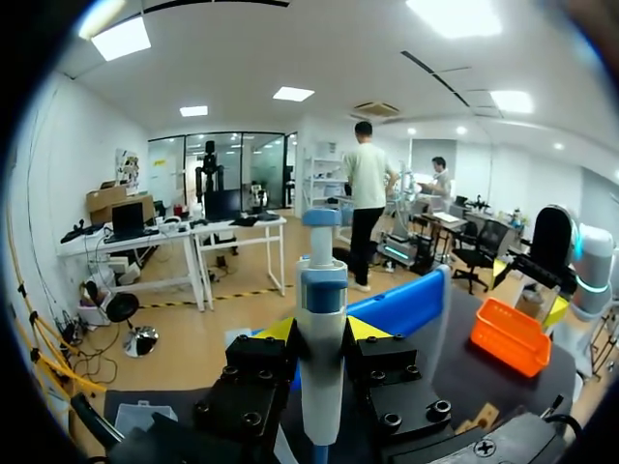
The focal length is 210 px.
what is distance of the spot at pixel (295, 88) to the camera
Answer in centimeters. 268.0cm
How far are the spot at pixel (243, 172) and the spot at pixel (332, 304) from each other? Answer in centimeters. 580.4cm
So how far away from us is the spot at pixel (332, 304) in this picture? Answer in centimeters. 8.9cm
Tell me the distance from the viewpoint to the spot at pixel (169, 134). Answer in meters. 3.751m
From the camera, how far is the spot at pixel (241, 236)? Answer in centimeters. 342.6cm
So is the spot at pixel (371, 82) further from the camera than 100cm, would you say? yes
